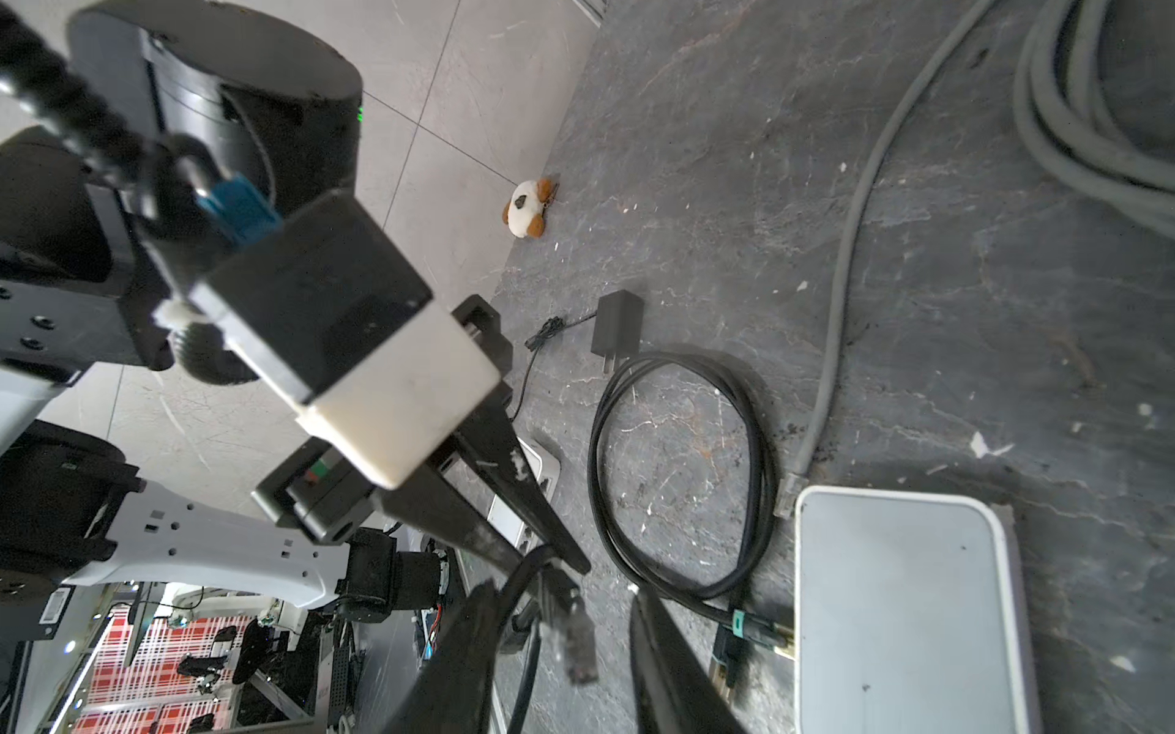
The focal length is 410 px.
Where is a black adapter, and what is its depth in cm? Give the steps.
Pixel: (616, 323)
Edge pixels: (593, 329), (640, 335)
Span in the image = sqrt((640 - 593)^2 + (335 - 329)^2) = 47 px
True span ≈ 4.1 cm
Distance from the camera = focal length * true span / span in the image = 410 * 4.1 / 47 = 35.8 cm
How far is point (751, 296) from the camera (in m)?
0.272
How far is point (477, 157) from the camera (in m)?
0.667
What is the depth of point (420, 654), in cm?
53.2
